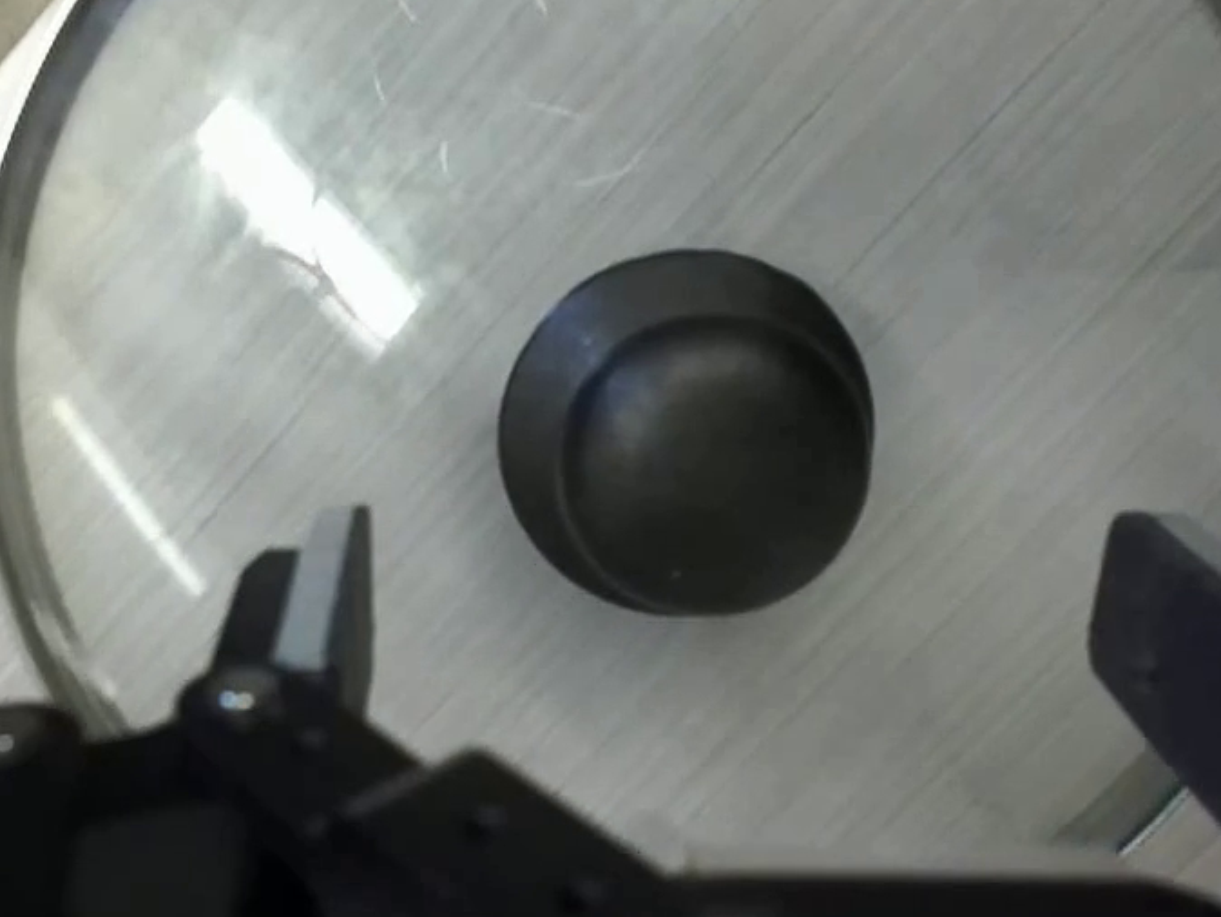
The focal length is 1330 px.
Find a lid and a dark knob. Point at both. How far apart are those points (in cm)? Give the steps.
Lid: pixel (674, 193), depth ≈ 24.2 cm
Dark knob: pixel (683, 434), depth ≈ 18.6 cm
Gap across the image ≈ 4.3 cm
Depth gap = 24.2 − 18.6 = 5.6 cm
Total distance = √(gap across the image² + depth gap²) = √(4.3² + 5.6²) = 7.1 cm
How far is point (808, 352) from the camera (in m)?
0.185
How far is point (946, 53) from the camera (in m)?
0.237
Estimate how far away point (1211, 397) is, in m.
0.247
